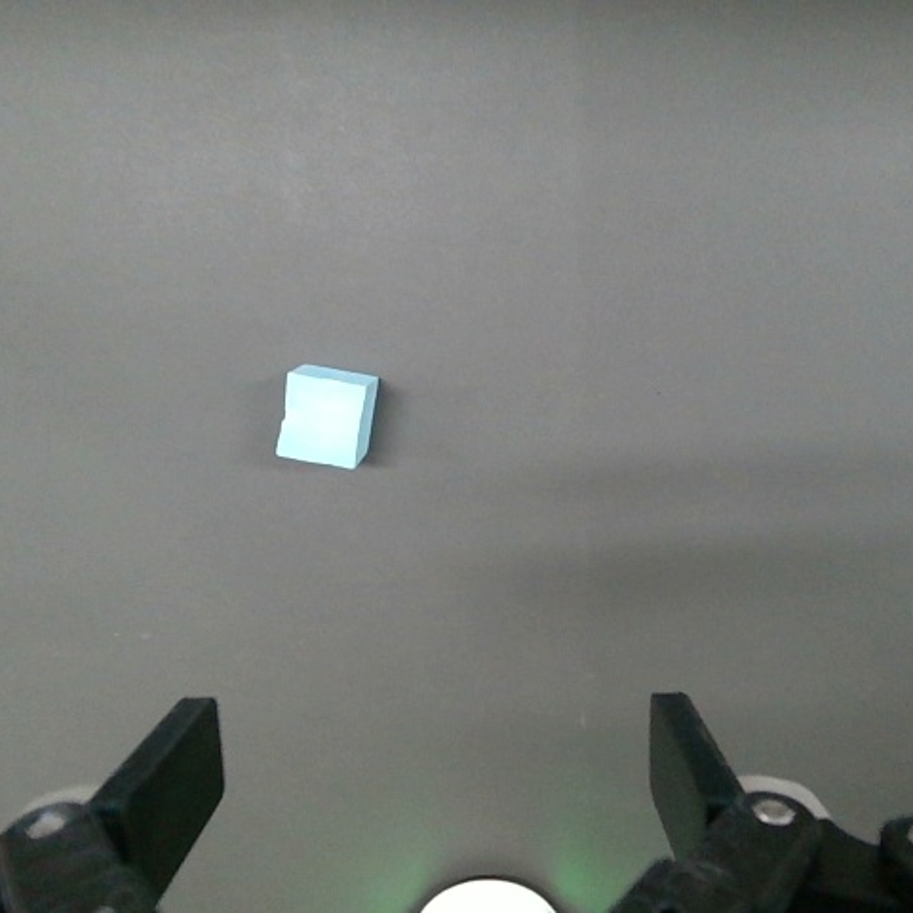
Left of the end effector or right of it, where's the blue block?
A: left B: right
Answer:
A: left
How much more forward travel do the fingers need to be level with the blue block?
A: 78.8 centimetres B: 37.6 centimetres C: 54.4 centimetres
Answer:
B: 37.6 centimetres
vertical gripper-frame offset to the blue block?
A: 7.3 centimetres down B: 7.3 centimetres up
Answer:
B: 7.3 centimetres up
